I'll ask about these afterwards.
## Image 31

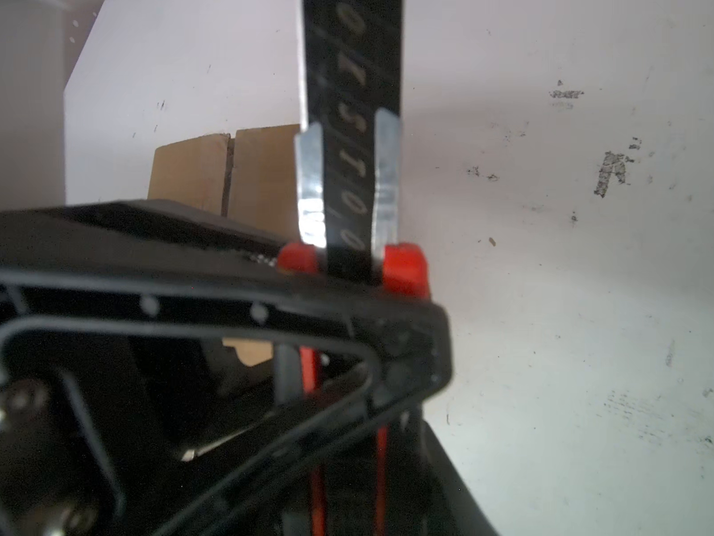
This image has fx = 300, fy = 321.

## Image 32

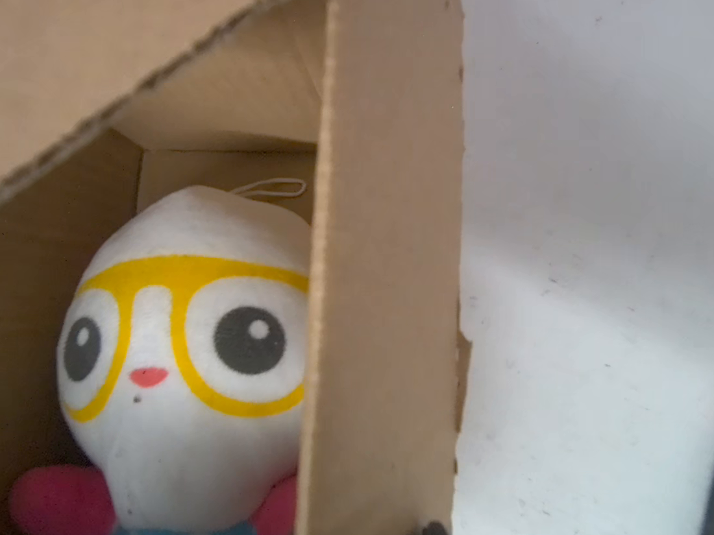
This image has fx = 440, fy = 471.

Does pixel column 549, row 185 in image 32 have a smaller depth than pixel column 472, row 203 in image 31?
Yes
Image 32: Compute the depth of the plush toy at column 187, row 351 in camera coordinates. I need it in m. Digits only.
0.137
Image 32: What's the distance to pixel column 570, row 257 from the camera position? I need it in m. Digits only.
0.209
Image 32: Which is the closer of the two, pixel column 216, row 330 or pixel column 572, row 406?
pixel column 216, row 330
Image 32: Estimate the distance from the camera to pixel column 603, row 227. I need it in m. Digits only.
0.208
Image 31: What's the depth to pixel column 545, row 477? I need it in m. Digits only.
0.260
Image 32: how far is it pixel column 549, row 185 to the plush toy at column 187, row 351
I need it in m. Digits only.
0.176
